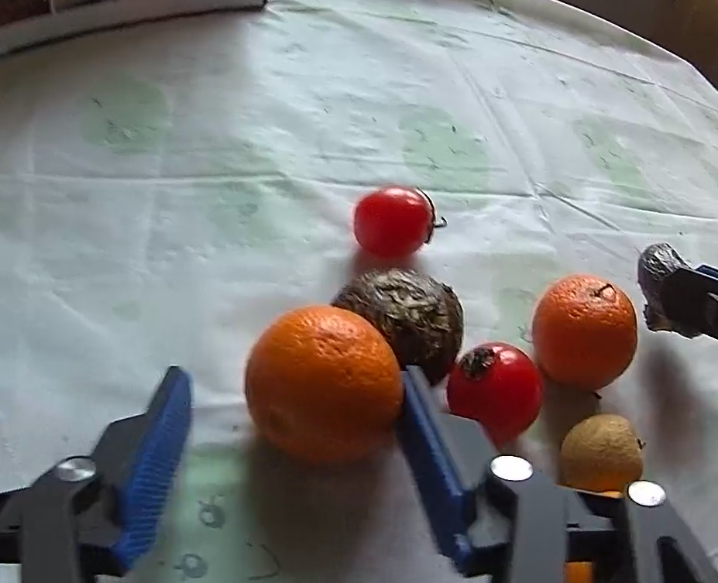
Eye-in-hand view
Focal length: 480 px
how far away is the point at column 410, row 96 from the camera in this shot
~24.4 centimeters
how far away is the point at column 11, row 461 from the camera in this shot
~9.9 centimeters
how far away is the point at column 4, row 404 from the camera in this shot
~10.7 centimeters
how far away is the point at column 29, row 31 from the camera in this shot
~21.1 centimeters
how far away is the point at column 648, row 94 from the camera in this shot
~35.7 centimeters
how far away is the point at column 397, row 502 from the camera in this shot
~12.1 centimeters
